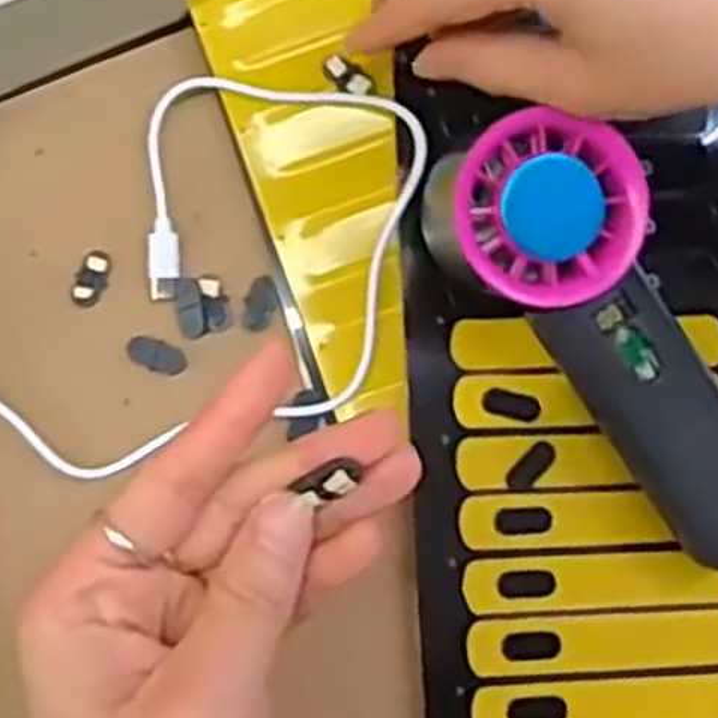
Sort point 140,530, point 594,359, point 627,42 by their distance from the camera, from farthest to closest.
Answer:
point 594,359
point 627,42
point 140,530

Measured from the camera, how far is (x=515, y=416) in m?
0.371

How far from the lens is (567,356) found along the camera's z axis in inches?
13.88

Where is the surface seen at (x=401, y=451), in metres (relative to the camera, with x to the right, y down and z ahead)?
(0.010, 0.021, 0.260)

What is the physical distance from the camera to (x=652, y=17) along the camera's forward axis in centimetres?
28.9

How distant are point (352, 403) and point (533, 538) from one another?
0.242 feet

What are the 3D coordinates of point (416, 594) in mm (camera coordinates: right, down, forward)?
(18, 74, 361)

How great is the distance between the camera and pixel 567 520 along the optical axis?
1.227 feet

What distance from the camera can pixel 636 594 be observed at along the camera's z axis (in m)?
0.378

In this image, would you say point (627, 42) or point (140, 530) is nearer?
point (140, 530)

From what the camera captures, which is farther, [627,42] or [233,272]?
[233,272]

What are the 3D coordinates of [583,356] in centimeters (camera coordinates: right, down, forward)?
(6.9, -0.1, 35.1)

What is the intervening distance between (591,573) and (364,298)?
11.7 centimetres

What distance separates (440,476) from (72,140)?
168 mm

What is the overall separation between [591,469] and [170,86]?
0.192 meters

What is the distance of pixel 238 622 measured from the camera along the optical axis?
245 millimetres

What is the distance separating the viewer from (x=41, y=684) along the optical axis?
0.241 metres

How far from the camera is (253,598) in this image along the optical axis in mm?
249

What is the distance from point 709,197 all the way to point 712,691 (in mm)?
162

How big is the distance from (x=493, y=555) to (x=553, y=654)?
37 mm

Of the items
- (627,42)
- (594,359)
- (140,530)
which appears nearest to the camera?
(140,530)

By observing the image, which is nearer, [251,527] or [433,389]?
[251,527]

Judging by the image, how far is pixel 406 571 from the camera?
36.1cm
